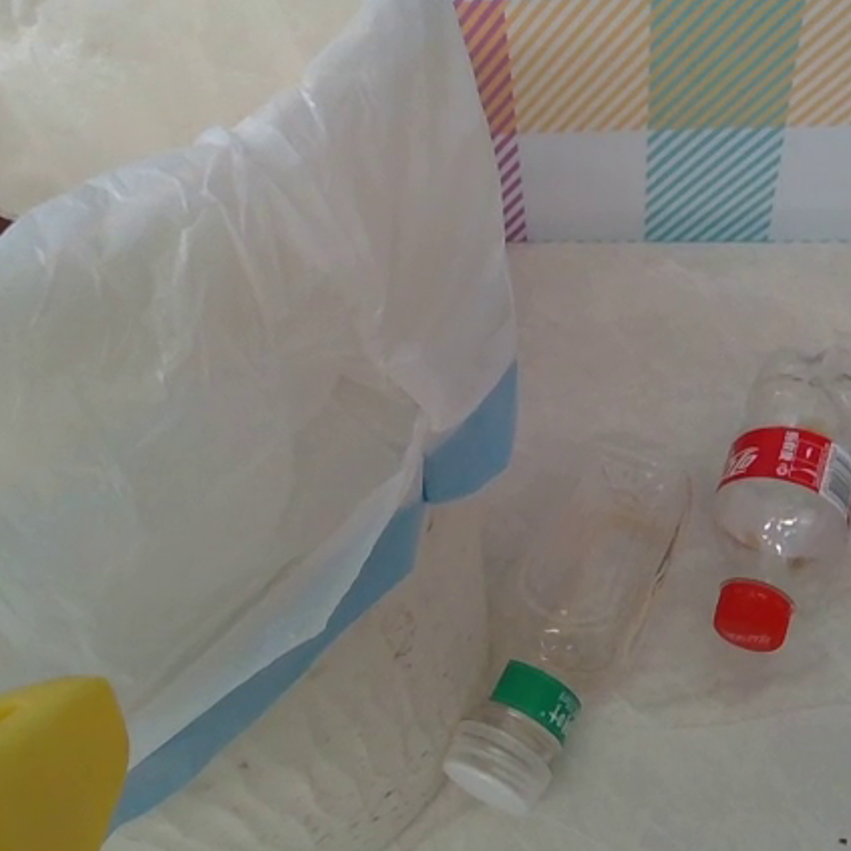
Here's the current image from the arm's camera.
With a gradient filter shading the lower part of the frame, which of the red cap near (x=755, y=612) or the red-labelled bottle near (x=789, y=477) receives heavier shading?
the red cap
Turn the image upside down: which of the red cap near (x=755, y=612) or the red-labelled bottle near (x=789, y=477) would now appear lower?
the red-labelled bottle
